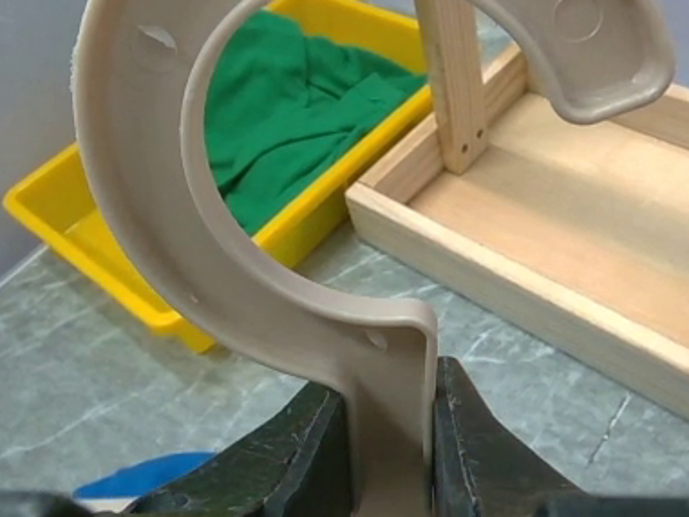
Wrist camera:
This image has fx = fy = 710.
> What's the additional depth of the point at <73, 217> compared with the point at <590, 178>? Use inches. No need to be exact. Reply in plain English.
The depth of the point at <73, 217> exceeds that of the point at <590, 178> by 4 inches.
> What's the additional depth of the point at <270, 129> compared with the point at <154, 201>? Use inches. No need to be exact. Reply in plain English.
The depth of the point at <270, 129> exceeds that of the point at <154, 201> by 20 inches.
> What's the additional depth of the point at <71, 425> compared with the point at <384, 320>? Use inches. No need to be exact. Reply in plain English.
The depth of the point at <71, 425> exceeds that of the point at <384, 320> by 17 inches.
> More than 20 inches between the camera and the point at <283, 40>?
Yes
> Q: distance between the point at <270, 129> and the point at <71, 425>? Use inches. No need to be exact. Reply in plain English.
The point at <270, 129> and the point at <71, 425> sit about 11 inches from each other.
